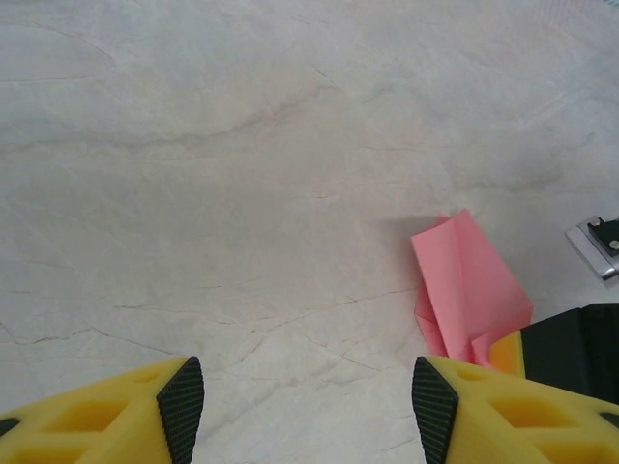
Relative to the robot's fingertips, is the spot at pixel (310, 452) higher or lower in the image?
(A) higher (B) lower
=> (B) lower
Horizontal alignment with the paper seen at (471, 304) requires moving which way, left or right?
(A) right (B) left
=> (A) right
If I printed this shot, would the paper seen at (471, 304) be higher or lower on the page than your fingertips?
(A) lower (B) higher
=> (B) higher
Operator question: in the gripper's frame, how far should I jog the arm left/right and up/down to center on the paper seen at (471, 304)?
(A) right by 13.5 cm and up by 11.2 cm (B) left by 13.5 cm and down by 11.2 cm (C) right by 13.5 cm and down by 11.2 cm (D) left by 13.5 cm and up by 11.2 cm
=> (C) right by 13.5 cm and down by 11.2 cm
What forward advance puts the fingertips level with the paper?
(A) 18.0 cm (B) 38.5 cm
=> (A) 18.0 cm
